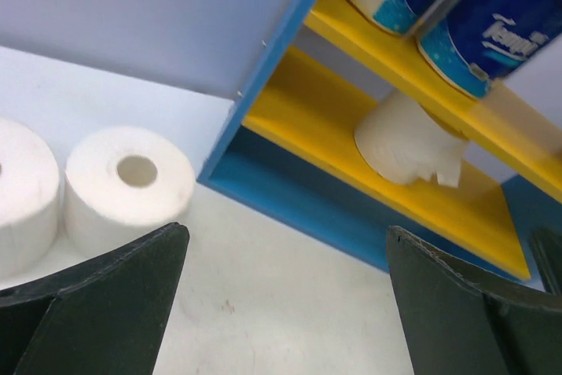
How far is it, along the gripper's heading, from the fingertips to the plain white roll located at column 12, row 170? In inches, please. 3.7 inches.
What left-right shift would put the TCP in line with the plain white roll located at column 12, row 170? In inches, please. Left: 8.6 inches.
side-to-side offset of the white paper towel roll located at column 130, row 181 from fingertips
In inches, please. Left: 6.1 inches.
how far forward must the claw go to be level with the white paper towel roll located at column 130, row 181
In inches, please. 5.1 inches.
